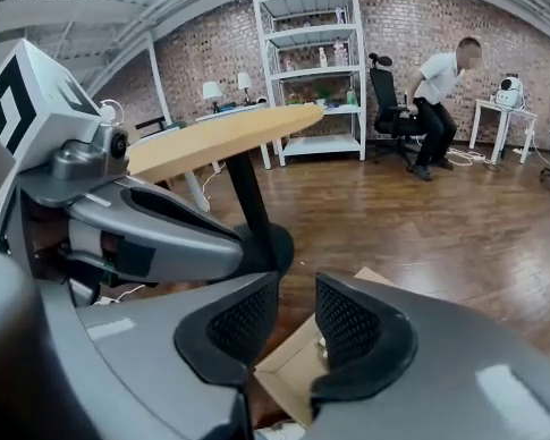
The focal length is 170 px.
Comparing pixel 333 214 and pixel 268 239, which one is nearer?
pixel 268 239

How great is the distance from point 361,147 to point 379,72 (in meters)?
0.89

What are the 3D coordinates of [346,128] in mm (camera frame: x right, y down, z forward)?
(999, -1272, 2039)

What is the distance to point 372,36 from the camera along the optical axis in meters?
1.12

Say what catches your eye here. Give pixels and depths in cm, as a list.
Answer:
- person (434, 103): 91.3 cm

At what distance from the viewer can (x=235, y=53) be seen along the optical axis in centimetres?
170.2

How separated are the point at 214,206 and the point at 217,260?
5.048 ft

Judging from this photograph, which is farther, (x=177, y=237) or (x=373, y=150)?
(x=373, y=150)

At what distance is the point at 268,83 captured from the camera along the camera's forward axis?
1394mm

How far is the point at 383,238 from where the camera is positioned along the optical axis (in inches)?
35.16

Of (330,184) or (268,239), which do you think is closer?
(268,239)

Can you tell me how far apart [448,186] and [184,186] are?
290.6 cm

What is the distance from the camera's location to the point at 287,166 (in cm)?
193.9

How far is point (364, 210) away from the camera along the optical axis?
110.9 cm

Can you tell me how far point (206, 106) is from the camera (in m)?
2.33

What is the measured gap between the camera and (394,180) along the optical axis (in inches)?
50.77

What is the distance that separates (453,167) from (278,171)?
1.99 metres

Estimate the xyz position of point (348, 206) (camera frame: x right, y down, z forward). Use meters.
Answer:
(0.537, -0.085, 1.172)
